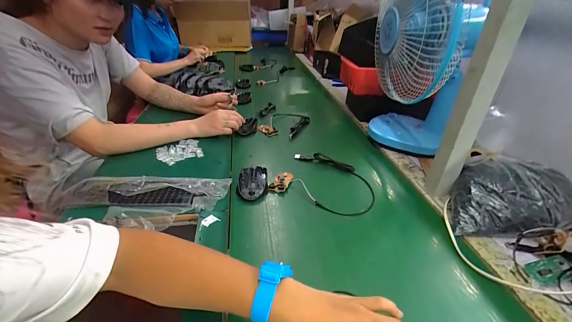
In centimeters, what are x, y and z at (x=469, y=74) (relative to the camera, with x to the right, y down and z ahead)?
(30.8, -14.5, 45.8)

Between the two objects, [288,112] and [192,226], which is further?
[288,112]

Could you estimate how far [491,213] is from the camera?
18.56 inches

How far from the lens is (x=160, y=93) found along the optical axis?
91.4 cm

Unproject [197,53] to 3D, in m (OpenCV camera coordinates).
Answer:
(-0.437, -0.530, 1.349)

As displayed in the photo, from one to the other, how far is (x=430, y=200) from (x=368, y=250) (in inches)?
6.72

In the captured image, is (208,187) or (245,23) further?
(245,23)

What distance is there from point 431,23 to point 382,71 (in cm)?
25.2

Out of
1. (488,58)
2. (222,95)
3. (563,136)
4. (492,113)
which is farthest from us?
(222,95)

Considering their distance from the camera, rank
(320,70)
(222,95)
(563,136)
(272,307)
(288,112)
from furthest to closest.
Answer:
1. (320,70)
2. (288,112)
3. (222,95)
4. (563,136)
5. (272,307)

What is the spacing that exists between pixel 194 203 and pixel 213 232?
7.9 cm

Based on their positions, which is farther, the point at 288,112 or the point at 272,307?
the point at 288,112

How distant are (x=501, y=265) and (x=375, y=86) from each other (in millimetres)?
601

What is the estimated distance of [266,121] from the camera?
924 millimetres

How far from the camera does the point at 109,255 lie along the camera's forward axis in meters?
0.289

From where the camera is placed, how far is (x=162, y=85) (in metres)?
0.921

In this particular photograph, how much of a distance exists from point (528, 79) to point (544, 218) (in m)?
0.281

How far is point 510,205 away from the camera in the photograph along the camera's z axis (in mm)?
466

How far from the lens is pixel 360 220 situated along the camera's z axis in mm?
527

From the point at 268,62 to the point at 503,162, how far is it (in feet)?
4.693

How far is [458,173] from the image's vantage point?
0.543 metres

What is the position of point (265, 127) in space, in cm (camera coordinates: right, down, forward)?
(-6.3, -10.4, 84.1)

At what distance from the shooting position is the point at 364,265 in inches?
21.51
